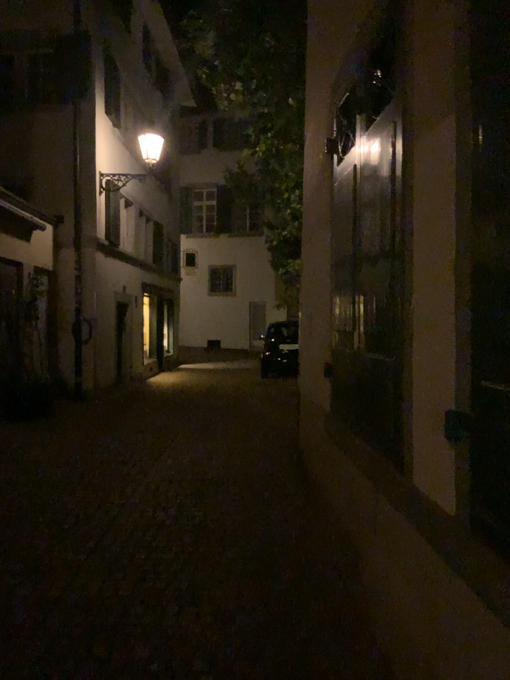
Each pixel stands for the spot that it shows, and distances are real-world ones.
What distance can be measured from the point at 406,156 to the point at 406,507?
142cm

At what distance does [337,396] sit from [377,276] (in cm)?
106

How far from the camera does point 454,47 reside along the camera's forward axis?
1.82 m

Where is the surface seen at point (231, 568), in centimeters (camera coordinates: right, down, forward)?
(-14, 145, 349)

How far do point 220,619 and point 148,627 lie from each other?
0.36 m

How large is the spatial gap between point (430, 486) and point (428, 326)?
587 millimetres

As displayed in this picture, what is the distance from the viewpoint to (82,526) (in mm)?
4191

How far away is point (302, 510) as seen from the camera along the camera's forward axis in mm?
4496

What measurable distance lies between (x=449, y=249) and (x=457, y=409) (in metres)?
0.54

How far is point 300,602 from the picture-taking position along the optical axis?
10.0 feet

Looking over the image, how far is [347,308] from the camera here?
3.32 m

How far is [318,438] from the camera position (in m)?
4.47

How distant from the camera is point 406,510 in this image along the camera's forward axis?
228 centimetres

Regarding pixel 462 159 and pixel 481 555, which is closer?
pixel 481 555

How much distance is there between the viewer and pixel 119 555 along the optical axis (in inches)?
146

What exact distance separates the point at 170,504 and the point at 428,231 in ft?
11.2

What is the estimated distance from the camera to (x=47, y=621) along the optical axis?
290cm

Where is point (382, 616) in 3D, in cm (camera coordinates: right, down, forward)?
(58, 127, 255)

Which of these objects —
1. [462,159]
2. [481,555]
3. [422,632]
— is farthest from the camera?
[422,632]

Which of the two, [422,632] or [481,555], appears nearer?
[481,555]

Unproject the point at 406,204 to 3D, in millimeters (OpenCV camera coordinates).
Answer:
(618, -519, 2307)

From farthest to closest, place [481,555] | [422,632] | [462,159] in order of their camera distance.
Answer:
[422,632] > [462,159] > [481,555]
